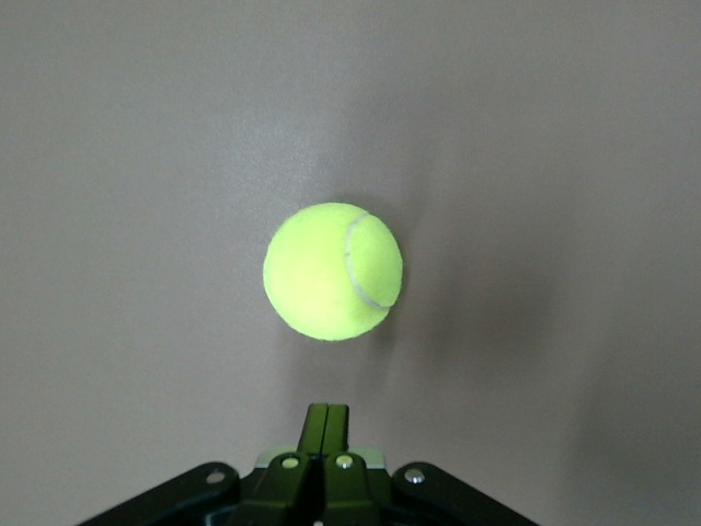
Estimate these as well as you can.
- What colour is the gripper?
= Mostly black
- how far away is point (x=487, y=225) from the camera in this shot
In cm, please. Number only.
= 23.6
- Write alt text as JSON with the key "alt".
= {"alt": "A yellow-green tennis ball on a plain grey surface, with a black gripper at the bottom edge."}
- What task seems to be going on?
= The gripper seems to be approaching a tennis ball, perhaps to pick it up.
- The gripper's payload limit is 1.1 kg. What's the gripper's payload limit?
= The gripper's payload limit is 1.1 kg.
